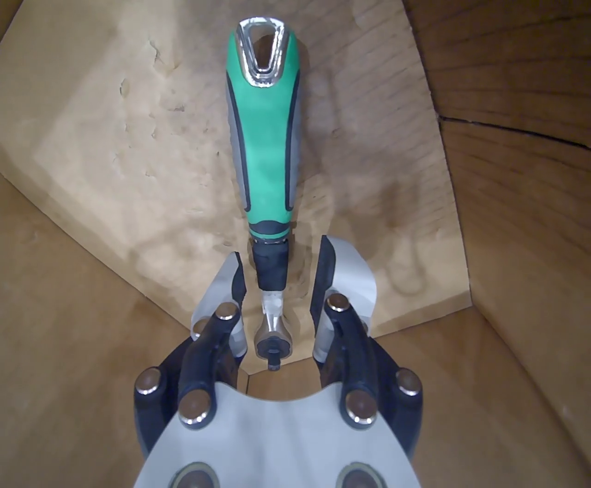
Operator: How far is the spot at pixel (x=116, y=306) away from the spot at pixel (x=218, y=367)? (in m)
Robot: 0.132 m
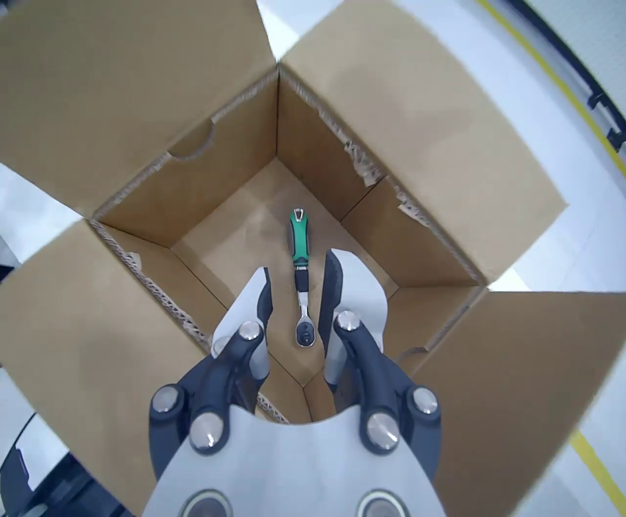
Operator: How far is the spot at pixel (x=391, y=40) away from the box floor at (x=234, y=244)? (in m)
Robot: 0.305 m
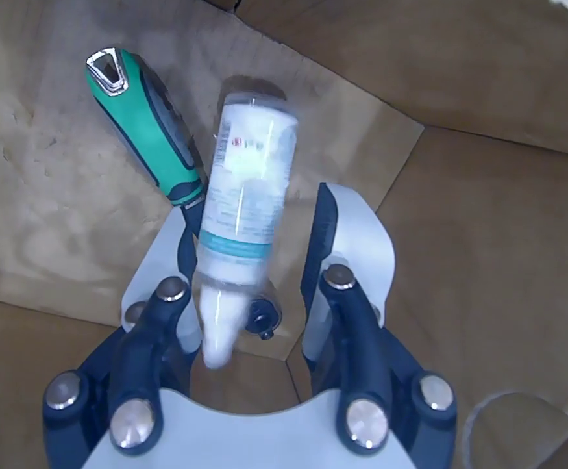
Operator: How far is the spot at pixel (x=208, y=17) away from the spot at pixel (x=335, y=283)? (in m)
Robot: 0.152 m
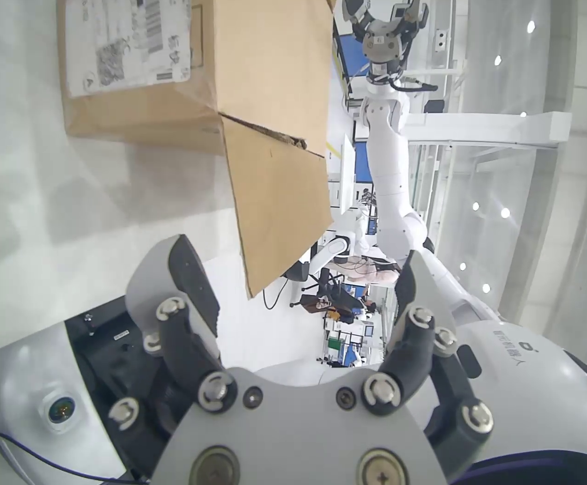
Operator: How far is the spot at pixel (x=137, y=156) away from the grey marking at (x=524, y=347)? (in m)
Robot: 0.573 m
